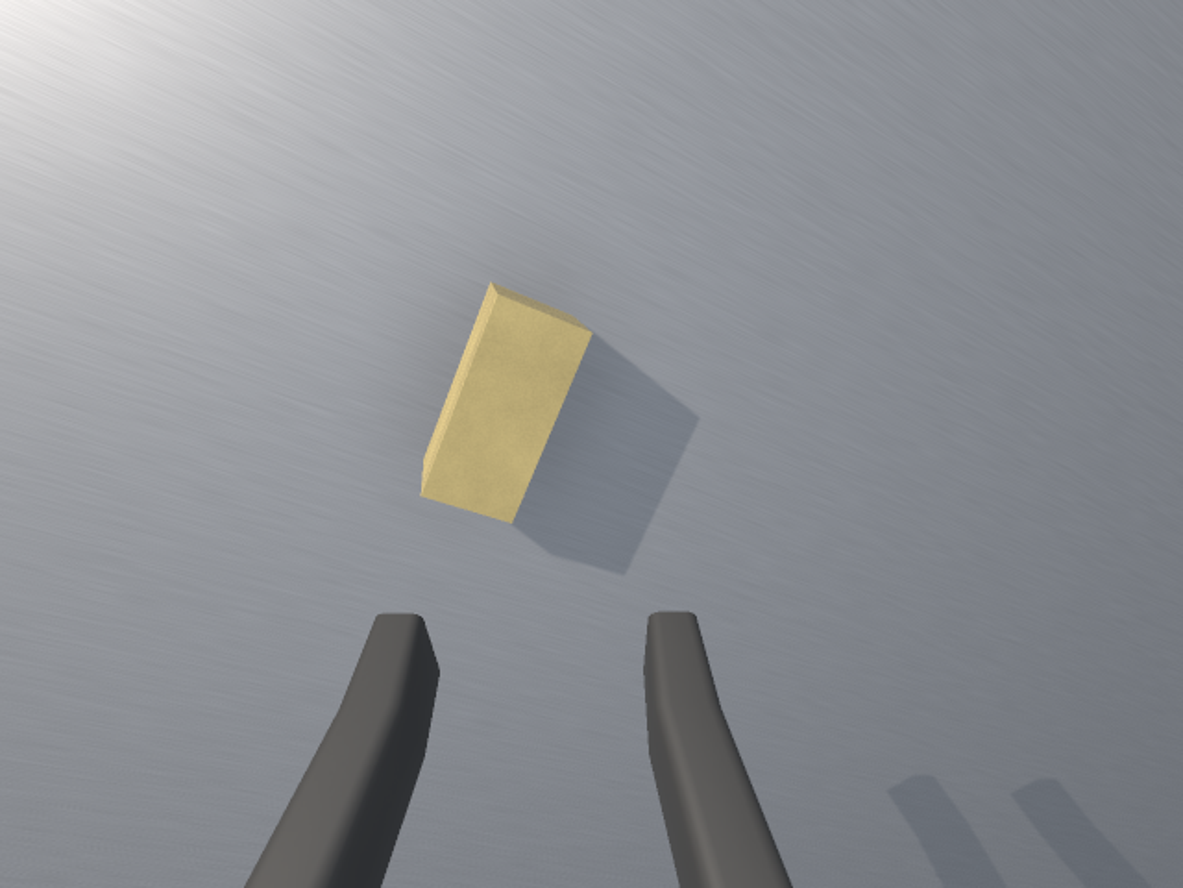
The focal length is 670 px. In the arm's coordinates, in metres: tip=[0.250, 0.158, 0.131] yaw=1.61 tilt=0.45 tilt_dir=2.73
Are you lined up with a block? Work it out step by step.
Block: pixel (501, 404)
Going straight down, the gripper lands at: (495, 441)
Gap right in the image ≈ 0.004 m
Gap up in the image ≈ 0.013 m
Image right, in the arm's axes = (cos(yaw), sin(yaw)) = (cos(1.61), sin(1.61)) = (-0.039, 0.999)
Image up, in the arm's axes = (-sin(yaw), cos(yaw)) = (-0.999, -0.039)
Move = gap right × image right + gap up × image up = 0.004 × (-0.039, 0.999) + 0.013 × (-0.999, -0.039) = (-0.013, 0.003) m
Goal = tip + move = (0.250, 0.158) + (-0.013, 0.003) = (0.237, 0.161) m
Length of the move = √((-0.013)² + 0.003²) = 0.013 m
Lined up (within 0.02 m)? 0.013 < 0.02, so yes
